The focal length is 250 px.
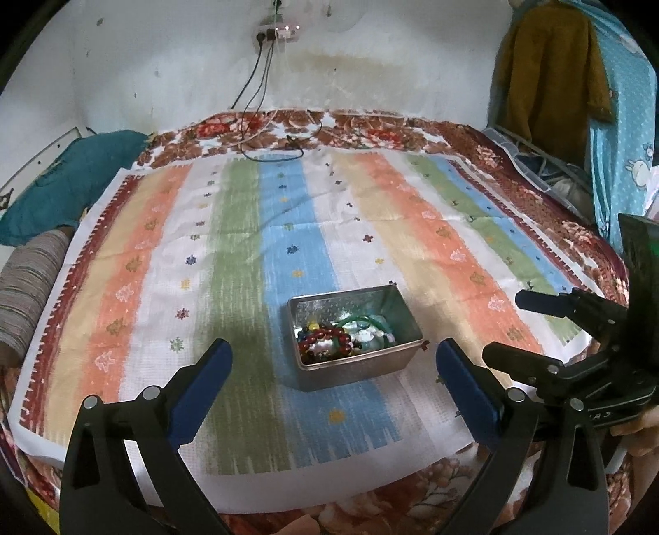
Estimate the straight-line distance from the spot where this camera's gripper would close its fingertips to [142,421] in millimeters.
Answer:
100

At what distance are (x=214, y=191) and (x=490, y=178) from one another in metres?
1.013

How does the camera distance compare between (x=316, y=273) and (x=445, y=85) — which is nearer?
(x=316, y=273)

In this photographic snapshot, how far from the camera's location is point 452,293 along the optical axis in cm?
40.3

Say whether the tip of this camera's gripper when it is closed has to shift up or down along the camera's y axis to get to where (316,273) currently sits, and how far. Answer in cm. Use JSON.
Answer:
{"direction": "up", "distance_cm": 3.2}

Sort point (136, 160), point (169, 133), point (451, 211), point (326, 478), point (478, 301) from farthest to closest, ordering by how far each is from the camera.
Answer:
point (169, 133)
point (136, 160)
point (451, 211)
point (478, 301)
point (326, 478)

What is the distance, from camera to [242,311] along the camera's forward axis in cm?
33.9

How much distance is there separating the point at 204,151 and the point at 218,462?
0.877m

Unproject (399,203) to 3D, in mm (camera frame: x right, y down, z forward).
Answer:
(160, -166, 588)

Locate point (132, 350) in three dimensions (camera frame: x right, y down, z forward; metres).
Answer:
(-0.285, 0.111, 0.260)

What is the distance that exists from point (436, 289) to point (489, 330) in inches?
4.63

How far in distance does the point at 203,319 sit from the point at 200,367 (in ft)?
0.893

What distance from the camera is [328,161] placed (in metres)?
0.710

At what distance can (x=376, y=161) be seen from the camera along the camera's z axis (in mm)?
768

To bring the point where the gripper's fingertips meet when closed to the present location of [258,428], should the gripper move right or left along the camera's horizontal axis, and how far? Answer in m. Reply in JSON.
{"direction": "left", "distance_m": 0.082}

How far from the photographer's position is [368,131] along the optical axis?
2.941 feet

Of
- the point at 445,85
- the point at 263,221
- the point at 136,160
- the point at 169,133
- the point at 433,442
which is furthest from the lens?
the point at 445,85

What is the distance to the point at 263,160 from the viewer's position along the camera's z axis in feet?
2.274

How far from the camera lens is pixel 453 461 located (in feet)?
0.659

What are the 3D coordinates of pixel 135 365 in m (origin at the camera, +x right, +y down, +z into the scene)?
(-0.267, 0.127, 0.245)

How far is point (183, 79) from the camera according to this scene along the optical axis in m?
0.662

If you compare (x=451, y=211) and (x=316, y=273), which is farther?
(x=451, y=211)

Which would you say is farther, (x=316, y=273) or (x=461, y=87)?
(x=461, y=87)

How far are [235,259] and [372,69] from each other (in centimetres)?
100.5

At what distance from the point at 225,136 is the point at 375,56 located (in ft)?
2.345

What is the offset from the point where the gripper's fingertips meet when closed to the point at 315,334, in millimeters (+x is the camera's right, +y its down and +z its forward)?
(-24, 46, 186)

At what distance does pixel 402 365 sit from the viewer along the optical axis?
11.29 inches
